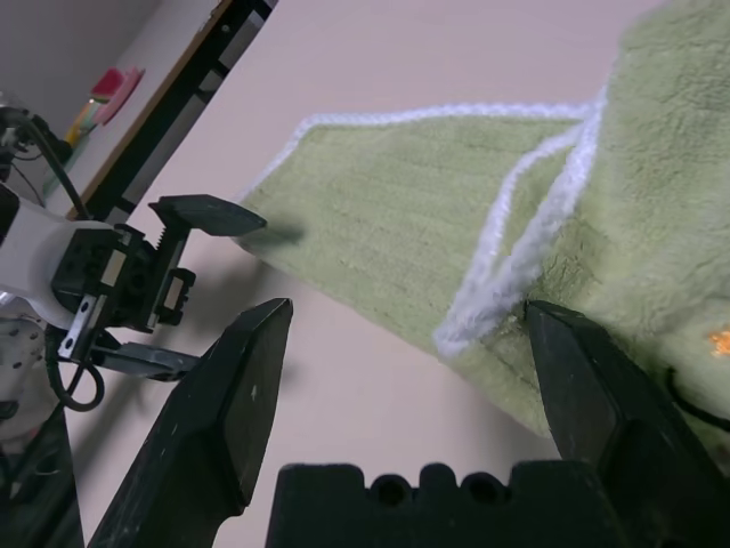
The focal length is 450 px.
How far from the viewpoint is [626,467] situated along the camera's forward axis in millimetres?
79

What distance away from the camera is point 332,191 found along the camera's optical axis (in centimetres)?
27.9

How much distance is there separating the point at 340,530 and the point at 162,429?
1.44 inches

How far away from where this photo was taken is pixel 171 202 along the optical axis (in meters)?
0.253

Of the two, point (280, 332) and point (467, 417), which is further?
point (467, 417)

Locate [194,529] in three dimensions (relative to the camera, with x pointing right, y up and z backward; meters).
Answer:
(-0.028, -0.042, -0.075)

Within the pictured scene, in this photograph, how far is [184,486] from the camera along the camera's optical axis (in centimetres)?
7.2

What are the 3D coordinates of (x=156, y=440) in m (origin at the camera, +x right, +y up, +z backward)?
(-0.034, -0.026, -0.074)

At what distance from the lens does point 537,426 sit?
14.1cm

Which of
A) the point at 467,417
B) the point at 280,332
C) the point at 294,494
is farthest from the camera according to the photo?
the point at 467,417

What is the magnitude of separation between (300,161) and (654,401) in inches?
11.45

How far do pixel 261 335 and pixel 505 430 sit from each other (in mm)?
96

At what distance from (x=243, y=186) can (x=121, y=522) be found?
0.353 m

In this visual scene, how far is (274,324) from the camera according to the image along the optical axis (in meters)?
0.113

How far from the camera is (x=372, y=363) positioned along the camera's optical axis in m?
0.204

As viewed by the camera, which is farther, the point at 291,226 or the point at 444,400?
the point at 291,226

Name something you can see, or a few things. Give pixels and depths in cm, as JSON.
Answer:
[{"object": "cloth", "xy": [456, 204], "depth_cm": 20.7}]

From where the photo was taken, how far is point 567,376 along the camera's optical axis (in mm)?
98
